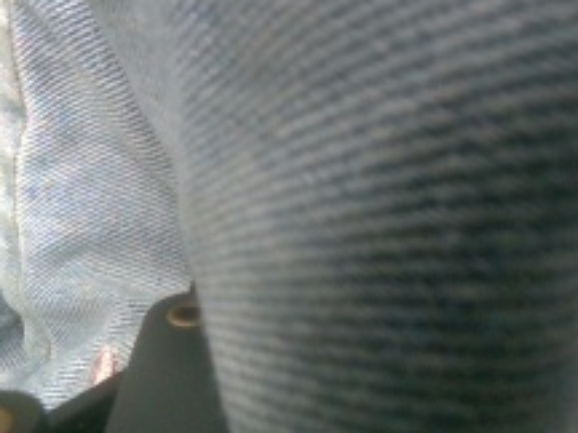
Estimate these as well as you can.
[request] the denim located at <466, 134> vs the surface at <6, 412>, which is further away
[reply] the surface at <6, 412>
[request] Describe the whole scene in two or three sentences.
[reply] This is a close-up of woven fabric that looks like denim, with a dark, blurry, ridged fold filling the right side and a paler, sunlit-looking area with a seam on the left. Dark rounded parts, probably of the gripper, show at the bottom left, with brownish oval spots on them. Little of the surroundings can be seen.
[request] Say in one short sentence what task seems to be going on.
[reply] The gripper seems to be handling or pressed up against some clothing, though the exact task isn't clear.
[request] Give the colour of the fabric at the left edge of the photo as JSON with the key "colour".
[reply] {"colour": "pale blue"}
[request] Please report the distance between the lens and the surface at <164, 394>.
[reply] 73mm
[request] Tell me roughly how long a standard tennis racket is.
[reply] About 69 cm (27 inches)
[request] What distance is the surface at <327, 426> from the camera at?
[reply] 56mm
